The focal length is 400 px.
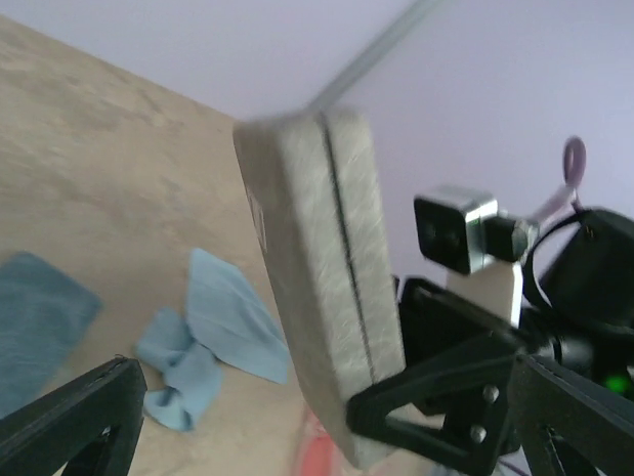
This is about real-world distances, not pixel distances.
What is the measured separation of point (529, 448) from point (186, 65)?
0.703 meters

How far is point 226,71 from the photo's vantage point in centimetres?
70.5

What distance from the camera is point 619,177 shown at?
2.150ft

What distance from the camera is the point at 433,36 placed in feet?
2.626

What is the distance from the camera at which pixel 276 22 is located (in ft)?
2.196

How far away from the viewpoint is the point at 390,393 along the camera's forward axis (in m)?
0.165

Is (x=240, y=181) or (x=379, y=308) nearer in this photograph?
(x=379, y=308)

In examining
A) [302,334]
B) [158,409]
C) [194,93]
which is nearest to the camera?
[302,334]

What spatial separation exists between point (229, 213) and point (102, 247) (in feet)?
0.736

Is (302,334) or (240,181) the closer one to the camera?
(302,334)

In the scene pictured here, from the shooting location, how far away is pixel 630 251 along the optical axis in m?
0.214

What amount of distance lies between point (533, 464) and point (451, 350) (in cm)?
9.9

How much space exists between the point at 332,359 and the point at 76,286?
214 mm

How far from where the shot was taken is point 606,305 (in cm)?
22.4

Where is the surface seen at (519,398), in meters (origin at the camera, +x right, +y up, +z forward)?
(0.047, -0.037, 0.091)

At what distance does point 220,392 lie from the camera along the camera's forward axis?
1.198 feet

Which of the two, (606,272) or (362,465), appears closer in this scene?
(362,465)

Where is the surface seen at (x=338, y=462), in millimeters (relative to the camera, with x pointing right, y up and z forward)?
(23, -237, 420)

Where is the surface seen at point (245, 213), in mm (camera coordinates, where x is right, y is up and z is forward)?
(-109, 37, 608)

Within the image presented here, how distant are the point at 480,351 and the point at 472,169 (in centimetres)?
65.0

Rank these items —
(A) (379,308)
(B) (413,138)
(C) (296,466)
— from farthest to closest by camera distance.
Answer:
(B) (413,138) > (C) (296,466) > (A) (379,308)

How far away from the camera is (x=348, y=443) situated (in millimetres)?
177

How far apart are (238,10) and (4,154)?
1.365 feet
